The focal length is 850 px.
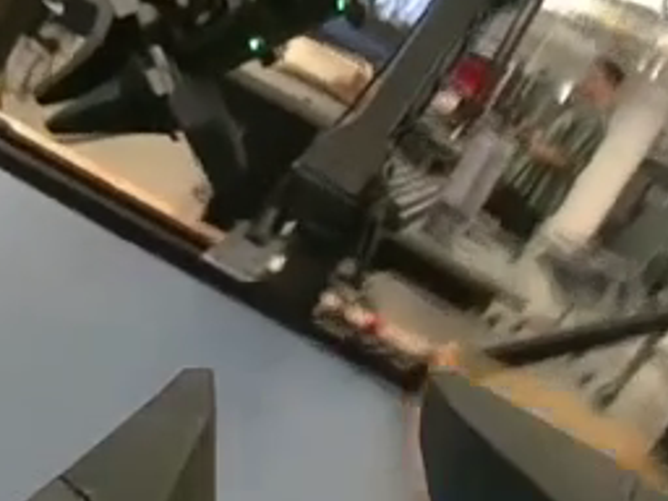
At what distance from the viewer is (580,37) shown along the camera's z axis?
4.216 metres

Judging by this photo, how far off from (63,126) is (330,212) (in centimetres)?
27.5

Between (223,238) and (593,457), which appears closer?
(593,457)

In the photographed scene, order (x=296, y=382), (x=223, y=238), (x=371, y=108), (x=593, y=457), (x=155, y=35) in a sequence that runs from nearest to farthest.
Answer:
(x=593, y=457) → (x=155, y=35) → (x=296, y=382) → (x=371, y=108) → (x=223, y=238)

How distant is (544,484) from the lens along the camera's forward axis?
7.6cm

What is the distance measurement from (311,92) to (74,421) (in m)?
0.756

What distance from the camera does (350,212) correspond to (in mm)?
722

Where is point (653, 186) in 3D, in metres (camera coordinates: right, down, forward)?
(1.526, -0.308, 4.253)

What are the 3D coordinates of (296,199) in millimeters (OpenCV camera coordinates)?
(-35, -44, 739)

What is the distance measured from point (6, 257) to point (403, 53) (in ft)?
1.216

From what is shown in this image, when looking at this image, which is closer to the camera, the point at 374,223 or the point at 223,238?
the point at 374,223

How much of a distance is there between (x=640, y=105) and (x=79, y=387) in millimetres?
4151

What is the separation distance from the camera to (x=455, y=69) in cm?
75.3

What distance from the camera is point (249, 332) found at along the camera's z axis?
68.3cm

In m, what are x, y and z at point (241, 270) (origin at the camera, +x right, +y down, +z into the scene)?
(-0.086, 0.018, 0.765)

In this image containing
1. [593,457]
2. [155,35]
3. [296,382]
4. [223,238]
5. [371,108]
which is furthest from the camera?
[223,238]

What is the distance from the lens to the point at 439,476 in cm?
9.9

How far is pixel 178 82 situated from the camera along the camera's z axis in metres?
0.477

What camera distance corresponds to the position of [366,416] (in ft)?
2.142

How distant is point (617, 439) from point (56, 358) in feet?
1.620

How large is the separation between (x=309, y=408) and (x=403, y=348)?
0.197 metres

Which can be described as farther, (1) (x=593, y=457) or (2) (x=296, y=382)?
(2) (x=296, y=382)

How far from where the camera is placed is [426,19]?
2.399 ft
